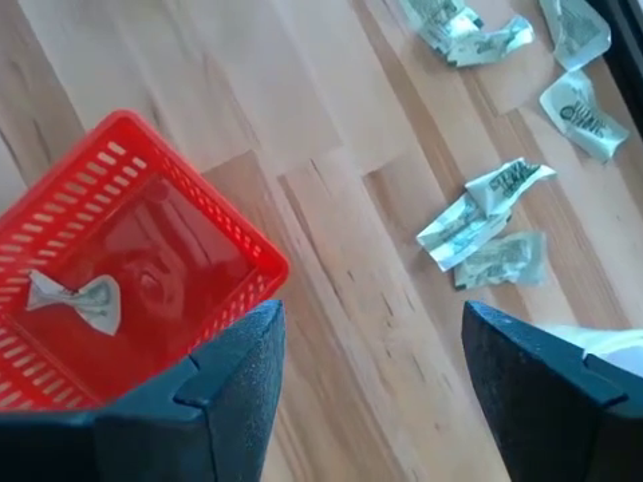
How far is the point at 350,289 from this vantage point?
27.3 centimetres

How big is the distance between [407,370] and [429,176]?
124mm

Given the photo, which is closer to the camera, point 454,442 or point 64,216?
point 64,216

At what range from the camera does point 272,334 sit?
0.297 ft

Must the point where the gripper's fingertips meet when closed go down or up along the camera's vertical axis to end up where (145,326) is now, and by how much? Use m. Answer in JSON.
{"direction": "down", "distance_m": 0.032}

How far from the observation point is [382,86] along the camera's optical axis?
27.5 cm

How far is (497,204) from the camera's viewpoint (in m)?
0.268

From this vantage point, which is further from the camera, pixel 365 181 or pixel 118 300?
pixel 365 181

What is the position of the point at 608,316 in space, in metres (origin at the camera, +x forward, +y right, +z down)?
(0.283, 0.193, 0.051)

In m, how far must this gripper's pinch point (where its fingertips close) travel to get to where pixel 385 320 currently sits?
0.171

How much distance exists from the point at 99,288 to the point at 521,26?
298mm

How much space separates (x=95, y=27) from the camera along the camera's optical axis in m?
0.265

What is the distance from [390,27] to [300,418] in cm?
25.2

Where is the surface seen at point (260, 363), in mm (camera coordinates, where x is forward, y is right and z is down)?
(84, -12, 24)

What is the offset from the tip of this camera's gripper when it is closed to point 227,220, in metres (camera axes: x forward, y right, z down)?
(0.115, -0.063, -0.029)

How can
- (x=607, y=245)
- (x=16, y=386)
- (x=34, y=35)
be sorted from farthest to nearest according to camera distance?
1. (x=607, y=245)
2. (x=34, y=35)
3. (x=16, y=386)

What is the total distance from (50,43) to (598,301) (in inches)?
14.98

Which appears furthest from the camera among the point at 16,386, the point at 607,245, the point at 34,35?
the point at 607,245

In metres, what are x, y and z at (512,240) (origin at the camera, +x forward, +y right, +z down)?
(0.275, 0.123, 0.000)

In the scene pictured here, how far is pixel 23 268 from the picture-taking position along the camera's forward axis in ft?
0.784

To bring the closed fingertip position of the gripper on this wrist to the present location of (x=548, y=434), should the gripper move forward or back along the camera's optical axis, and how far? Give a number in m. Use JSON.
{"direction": "back", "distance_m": 0.039}

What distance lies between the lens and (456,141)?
0.277 metres

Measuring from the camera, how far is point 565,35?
27.4 centimetres

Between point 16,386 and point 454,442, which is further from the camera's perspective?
point 454,442

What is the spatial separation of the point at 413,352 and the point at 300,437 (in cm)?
8.7

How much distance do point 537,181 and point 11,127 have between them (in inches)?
12.80

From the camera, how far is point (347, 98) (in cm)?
27.4
